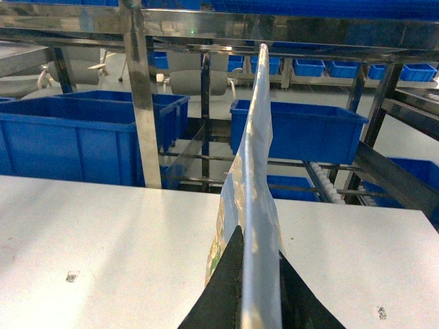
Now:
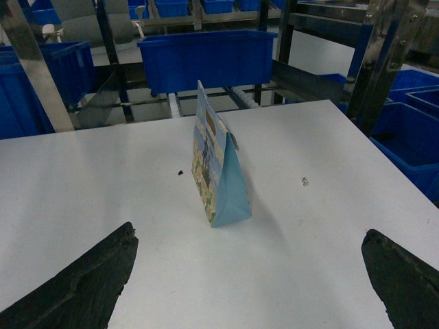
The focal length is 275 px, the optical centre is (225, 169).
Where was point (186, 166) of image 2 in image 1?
hidden
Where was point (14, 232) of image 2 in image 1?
[93, 284]
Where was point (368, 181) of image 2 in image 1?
out of view
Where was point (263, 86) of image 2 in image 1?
[342, 165]
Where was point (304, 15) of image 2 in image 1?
[400, 104]
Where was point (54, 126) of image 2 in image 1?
[146, 182]
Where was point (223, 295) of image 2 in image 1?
out of view
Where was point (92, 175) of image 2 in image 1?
[167, 241]
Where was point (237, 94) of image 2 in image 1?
[313, 170]
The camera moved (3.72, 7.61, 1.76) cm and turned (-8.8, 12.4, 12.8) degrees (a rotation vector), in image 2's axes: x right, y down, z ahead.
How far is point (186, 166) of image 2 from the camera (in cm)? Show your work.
Match in image 1: hidden, so can't triangulate
Estimated depth ≈ 46.1 cm
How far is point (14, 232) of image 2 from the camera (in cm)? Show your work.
Match in image 1: (93, 284)
Lens distortion: small
With the camera's turn undone = (93, 284) rotated by (8.8, -12.4, -12.8) degrees = (50, 282)
Parallax in y = 282 - 232 = 50 px
Pixels from centre = 282 - 169 = 113 px
Depth = (focal length × move down - pixels from centre × move ahead) / parallax = (275 × 7.61 - 113 × 1.76) / 50 = (2092.75 - 198.88) / 50 = 1893.87 / 50 = 37.9 cm
